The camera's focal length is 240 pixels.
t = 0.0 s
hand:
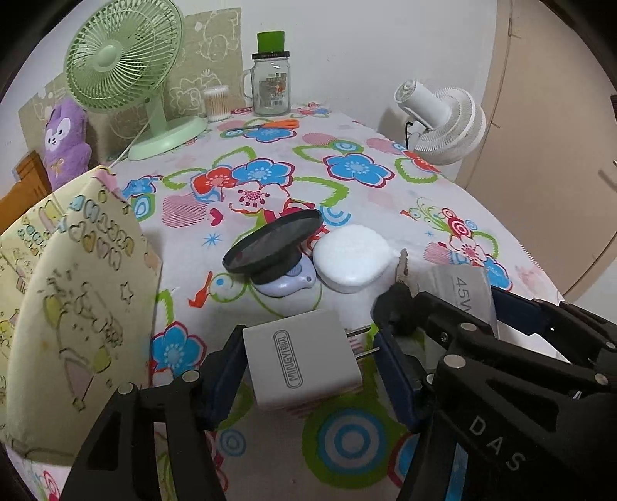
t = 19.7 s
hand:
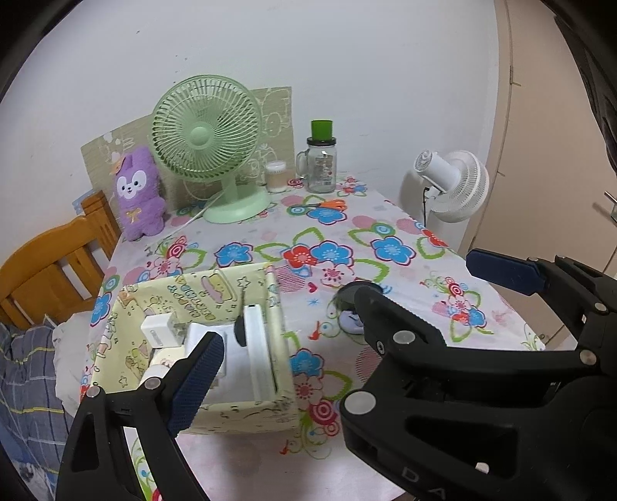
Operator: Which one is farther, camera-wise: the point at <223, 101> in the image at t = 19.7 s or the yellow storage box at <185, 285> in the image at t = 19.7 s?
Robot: The point at <223, 101> in the image at t = 19.7 s
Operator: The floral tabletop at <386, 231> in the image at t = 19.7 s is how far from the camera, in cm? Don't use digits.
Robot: Forty-five centimetres
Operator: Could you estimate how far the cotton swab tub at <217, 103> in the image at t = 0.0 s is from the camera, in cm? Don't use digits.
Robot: Thirty-seven centimetres
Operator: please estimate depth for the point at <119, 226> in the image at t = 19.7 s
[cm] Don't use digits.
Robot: Fifty-one centimetres
